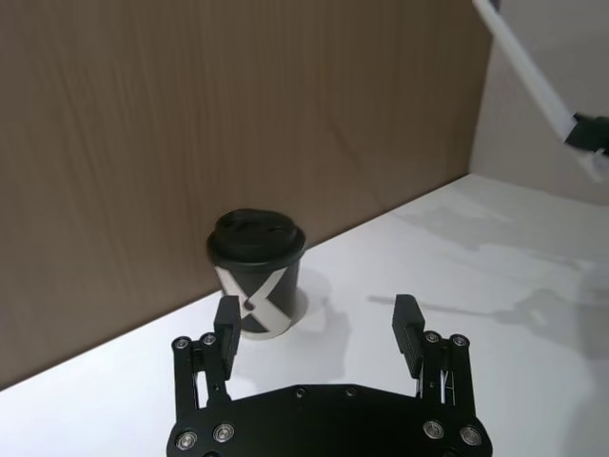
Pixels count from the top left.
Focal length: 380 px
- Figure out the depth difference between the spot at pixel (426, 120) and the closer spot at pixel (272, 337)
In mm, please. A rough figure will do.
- 206 mm.
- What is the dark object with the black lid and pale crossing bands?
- A lidded takeaway-style cup
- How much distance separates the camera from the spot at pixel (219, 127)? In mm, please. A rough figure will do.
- 354 mm.
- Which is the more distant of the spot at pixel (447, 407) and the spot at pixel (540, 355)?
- The spot at pixel (540, 355).
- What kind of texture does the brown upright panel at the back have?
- It has a fine, streaky wood grain running up and down.
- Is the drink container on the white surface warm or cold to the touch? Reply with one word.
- Unknown
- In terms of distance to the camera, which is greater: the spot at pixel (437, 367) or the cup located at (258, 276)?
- The cup located at (258, 276).
